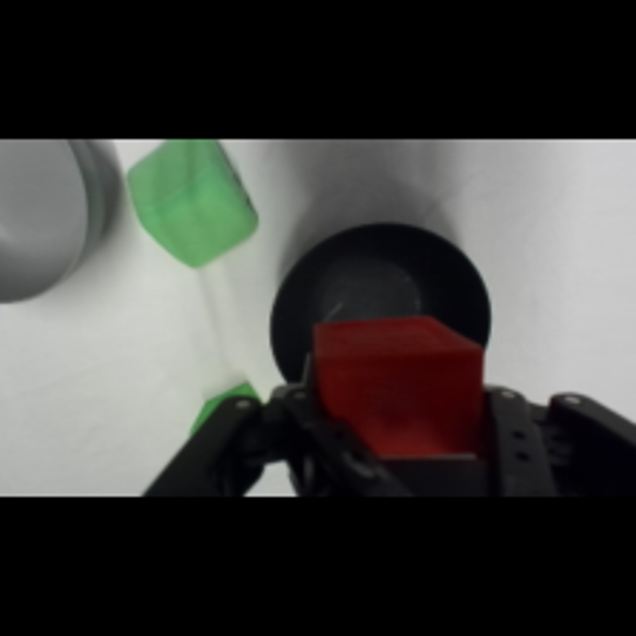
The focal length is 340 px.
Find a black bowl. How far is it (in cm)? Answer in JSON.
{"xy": [302, 299], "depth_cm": 30.6}
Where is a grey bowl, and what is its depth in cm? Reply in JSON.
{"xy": [44, 214], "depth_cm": 30.9}
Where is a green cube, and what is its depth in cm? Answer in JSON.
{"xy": [191, 203], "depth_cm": 26.1}
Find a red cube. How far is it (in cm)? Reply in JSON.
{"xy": [398, 387], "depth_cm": 10.9}
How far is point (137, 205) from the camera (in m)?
0.269
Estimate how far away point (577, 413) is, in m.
0.105
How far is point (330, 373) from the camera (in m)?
0.107
